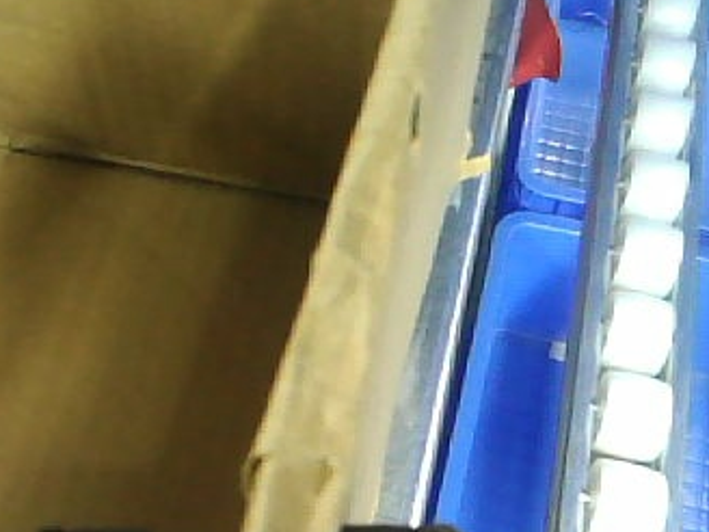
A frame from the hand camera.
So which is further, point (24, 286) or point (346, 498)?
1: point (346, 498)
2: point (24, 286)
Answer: 2: point (24, 286)
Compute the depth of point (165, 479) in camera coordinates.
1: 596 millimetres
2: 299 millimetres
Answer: 2: 299 millimetres
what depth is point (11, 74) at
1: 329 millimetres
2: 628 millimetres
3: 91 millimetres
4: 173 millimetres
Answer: 1: 329 millimetres
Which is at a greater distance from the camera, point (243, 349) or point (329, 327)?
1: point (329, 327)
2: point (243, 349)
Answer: 2: point (243, 349)
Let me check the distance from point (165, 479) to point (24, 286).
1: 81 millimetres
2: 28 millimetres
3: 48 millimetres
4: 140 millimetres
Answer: 1: 81 millimetres
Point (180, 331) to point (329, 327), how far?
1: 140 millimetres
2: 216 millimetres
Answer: 2: 216 millimetres
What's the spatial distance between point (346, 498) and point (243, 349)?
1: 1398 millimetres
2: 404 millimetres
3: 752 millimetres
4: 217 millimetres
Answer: 4: 217 millimetres
